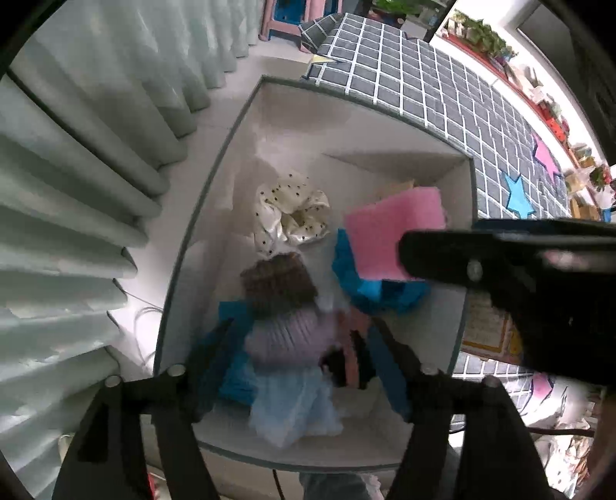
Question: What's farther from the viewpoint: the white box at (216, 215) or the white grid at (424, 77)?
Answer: The white grid

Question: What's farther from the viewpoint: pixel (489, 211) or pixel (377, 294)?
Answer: Pixel (489, 211)

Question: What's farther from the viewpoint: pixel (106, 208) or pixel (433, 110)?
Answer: Pixel (106, 208)

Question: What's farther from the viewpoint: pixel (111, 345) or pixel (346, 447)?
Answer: Pixel (111, 345)

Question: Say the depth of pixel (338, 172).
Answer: 9.8 inches

